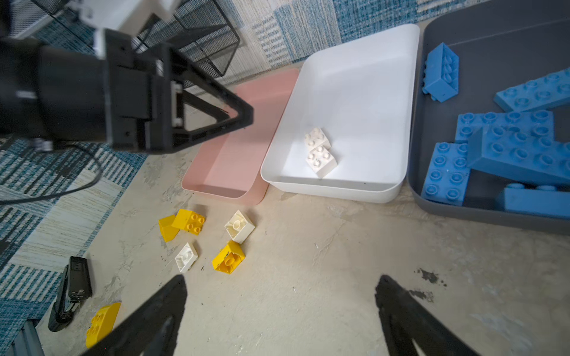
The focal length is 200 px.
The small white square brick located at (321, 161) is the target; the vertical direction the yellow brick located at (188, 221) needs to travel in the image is up.
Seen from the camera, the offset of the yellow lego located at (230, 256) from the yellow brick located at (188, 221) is 3.4 inches to the right, 1.2 inches down and 2.6 inches back.
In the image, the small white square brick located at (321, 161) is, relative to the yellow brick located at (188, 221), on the right.
